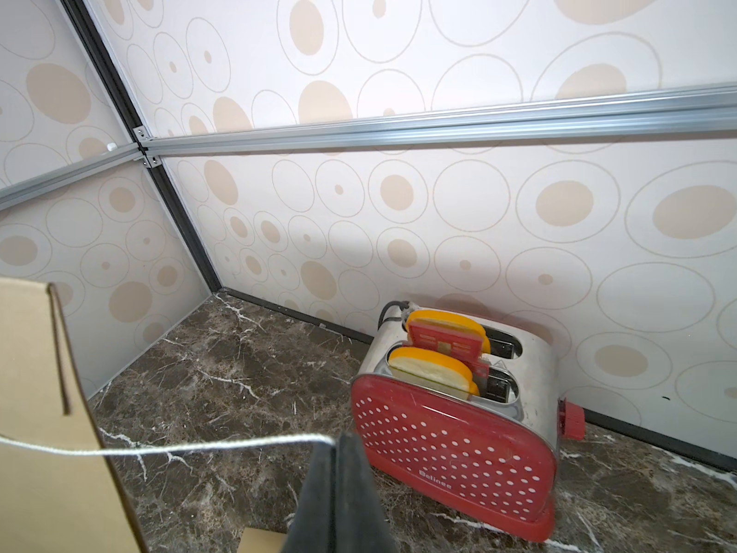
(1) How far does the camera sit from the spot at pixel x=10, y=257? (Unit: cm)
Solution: 56
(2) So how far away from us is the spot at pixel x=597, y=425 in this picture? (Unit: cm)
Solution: 52
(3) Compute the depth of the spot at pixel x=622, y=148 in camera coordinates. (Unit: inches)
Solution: 14
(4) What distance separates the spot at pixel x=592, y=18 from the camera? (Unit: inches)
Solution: 12
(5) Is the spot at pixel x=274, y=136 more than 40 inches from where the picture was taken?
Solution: No
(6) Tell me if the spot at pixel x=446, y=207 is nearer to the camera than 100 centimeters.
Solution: Yes
